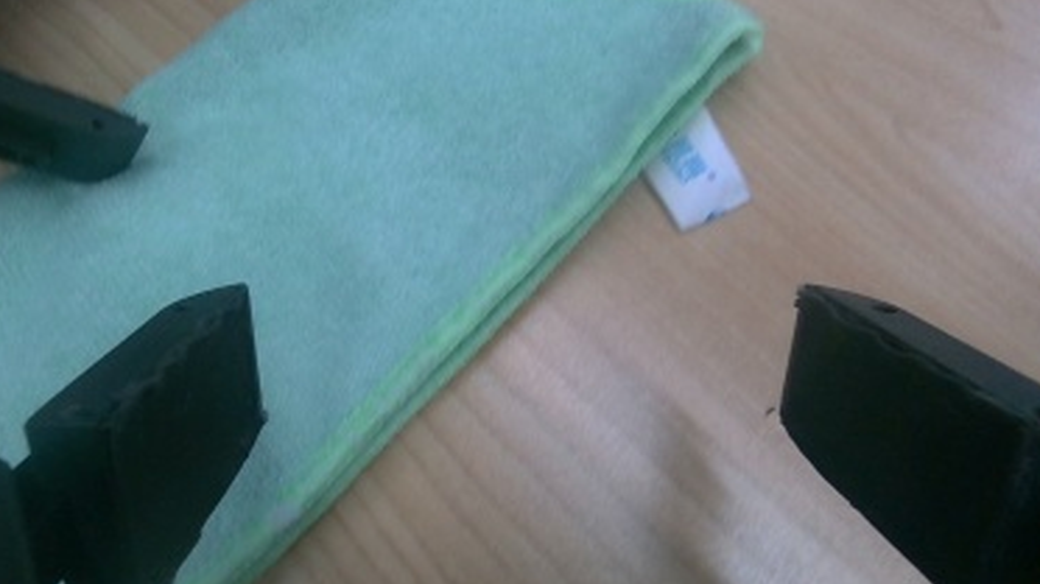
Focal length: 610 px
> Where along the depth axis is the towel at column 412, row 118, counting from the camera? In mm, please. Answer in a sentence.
The depth of the towel at column 412, row 118 is 158 millimetres.
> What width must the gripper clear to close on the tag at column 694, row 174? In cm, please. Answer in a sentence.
Edge to edge, the tag at column 694, row 174 spans 2.1 centimetres.
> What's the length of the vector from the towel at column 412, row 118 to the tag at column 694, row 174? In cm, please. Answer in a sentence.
Measured point to point, the towel at column 412, row 118 and the tag at column 694, row 174 are 7.3 centimetres apart.
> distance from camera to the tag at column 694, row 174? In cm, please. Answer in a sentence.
The estimated depth of the tag at column 694, row 174 from the camera is 15.2 centimetres.
